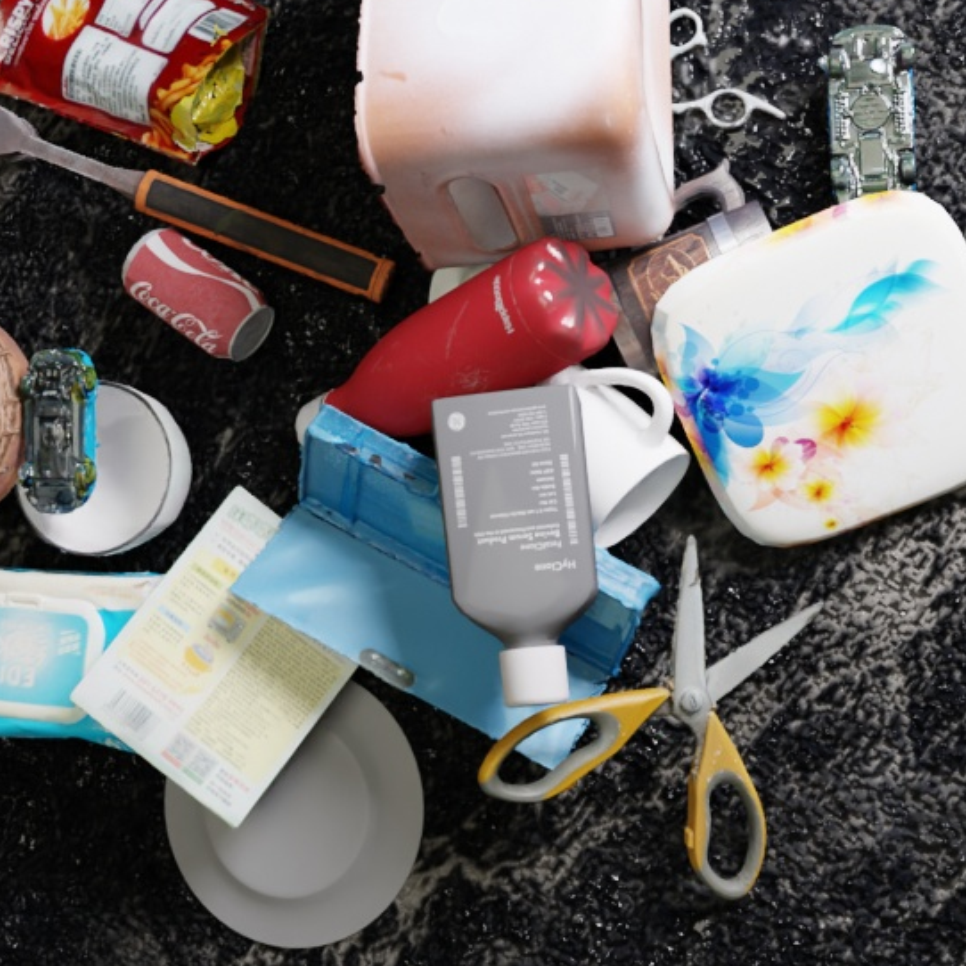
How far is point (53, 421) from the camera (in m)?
1.027
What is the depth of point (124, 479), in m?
1.052
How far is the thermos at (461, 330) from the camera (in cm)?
99.2
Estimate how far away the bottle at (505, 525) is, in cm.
91.6
